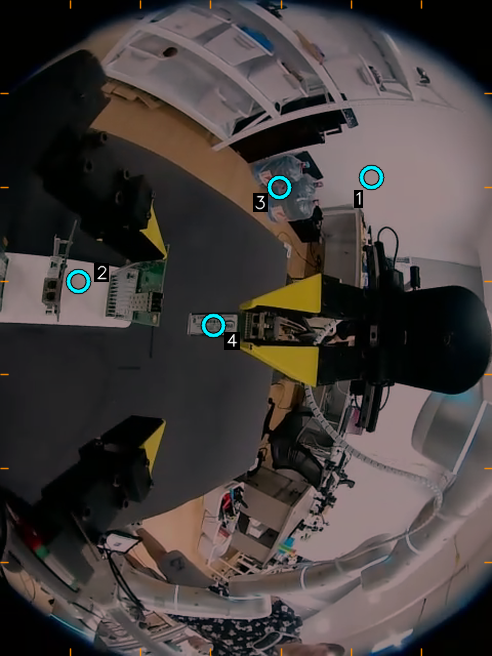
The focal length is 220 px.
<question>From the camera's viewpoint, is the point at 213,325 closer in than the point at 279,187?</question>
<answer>yes</answer>
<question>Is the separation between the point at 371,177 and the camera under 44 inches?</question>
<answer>no</answer>
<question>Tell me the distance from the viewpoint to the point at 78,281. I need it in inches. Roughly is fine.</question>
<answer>8 inches</answer>
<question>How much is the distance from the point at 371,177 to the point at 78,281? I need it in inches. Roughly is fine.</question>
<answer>100 inches</answer>
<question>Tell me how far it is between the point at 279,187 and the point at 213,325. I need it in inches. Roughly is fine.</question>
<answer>84 inches</answer>
